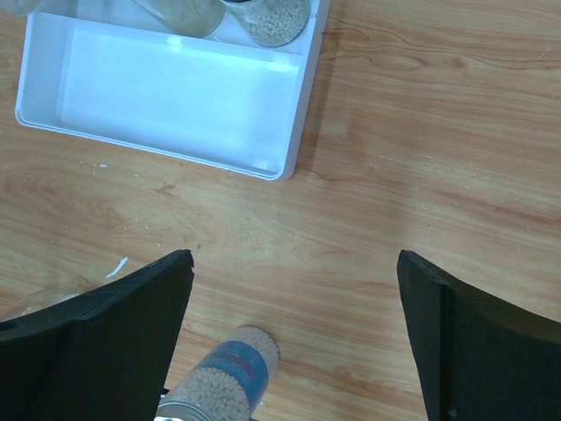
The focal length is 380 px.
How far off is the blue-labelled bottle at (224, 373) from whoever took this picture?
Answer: Estimated at 28.1 cm.
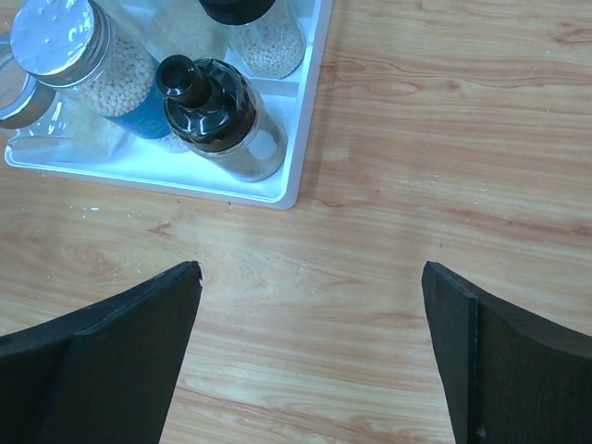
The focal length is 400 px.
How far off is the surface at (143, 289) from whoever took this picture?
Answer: Estimated at 11.5 cm.
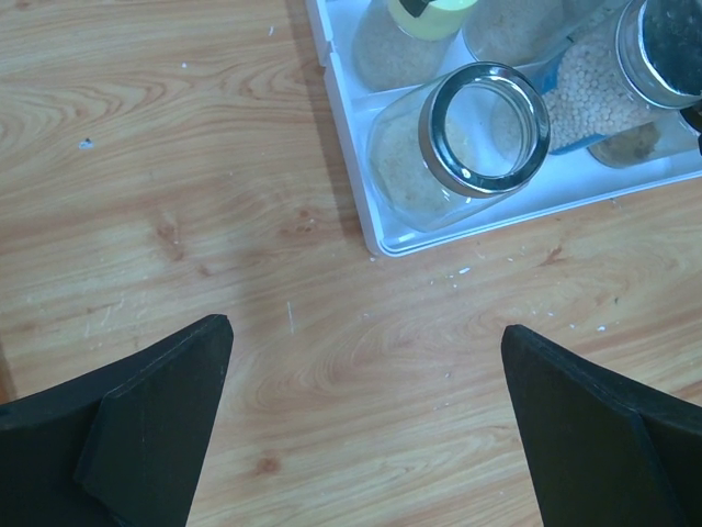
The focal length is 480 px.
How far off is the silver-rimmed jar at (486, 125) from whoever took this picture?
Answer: Estimated at 24.6 cm.
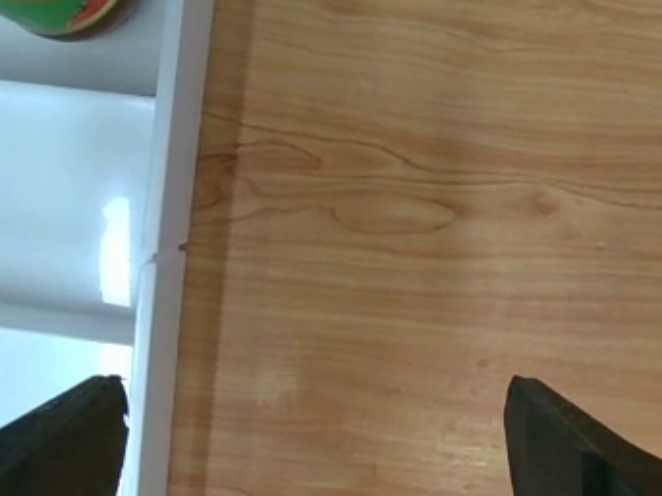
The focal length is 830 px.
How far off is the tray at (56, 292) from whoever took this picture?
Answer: Estimated at 30.8 cm.
